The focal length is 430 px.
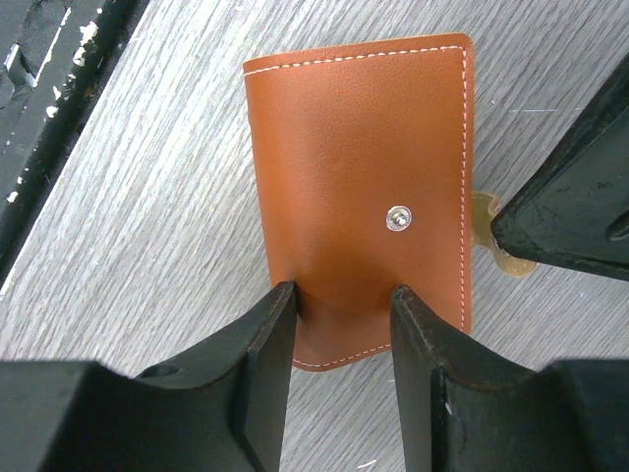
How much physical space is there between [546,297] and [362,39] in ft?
0.43

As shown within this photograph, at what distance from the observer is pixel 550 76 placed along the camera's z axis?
0.15 meters

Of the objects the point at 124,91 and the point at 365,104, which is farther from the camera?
the point at 124,91

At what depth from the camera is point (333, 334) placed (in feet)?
0.48

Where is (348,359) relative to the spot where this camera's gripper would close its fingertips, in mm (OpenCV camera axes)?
(3, 24, 1)

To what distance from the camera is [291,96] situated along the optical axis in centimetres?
12.4

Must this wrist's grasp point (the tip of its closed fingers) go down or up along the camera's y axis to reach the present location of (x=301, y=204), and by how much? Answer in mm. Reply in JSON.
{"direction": "up", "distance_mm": 30}

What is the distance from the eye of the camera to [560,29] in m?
0.15

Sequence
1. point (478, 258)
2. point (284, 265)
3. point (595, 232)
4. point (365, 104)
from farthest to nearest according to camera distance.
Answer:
point (478, 258) > point (284, 265) > point (365, 104) > point (595, 232)

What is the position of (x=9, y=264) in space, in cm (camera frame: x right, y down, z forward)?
(-11.8, 1.1, 17.4)

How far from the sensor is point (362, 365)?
187 mm

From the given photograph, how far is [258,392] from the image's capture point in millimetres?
84

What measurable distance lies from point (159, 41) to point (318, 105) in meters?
0.07

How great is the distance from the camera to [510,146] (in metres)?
0.16

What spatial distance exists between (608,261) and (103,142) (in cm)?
16.5

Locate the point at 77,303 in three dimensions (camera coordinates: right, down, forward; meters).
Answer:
(-0.095, 0.027, 0.178)

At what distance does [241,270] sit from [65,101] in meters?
0.09

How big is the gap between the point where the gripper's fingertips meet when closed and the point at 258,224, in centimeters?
4.4

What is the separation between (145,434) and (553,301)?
180 millimetres

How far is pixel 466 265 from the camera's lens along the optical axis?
14.3 cm

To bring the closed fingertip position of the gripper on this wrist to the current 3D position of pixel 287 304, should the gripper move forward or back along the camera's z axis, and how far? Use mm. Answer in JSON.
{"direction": "back", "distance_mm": 25}

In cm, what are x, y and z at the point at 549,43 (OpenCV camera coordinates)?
(8.6, -7.0, 14.8)

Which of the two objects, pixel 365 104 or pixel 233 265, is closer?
pixel 365 104

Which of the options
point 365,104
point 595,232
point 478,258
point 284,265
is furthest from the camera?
point 478,258

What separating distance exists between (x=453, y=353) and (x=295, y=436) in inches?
5.51

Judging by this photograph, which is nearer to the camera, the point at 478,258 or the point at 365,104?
the point at 365,104

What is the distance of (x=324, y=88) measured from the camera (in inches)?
4.84
